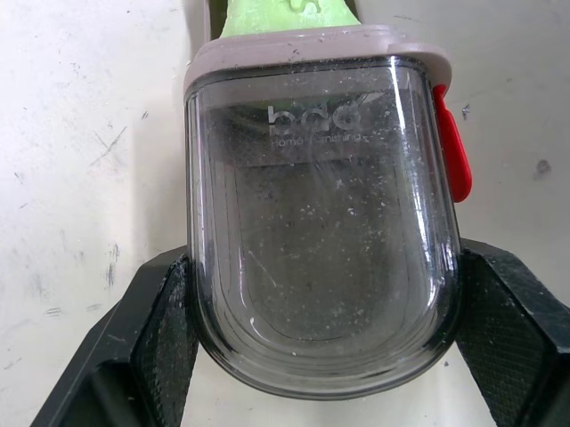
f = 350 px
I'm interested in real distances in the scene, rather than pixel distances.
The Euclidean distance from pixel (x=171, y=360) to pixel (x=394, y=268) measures 52 millimetres.
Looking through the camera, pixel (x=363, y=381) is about 76 millimetres away.
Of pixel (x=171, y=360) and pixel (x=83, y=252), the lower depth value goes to pixel (x=171, y=360).
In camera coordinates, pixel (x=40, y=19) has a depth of 136 millimetres.
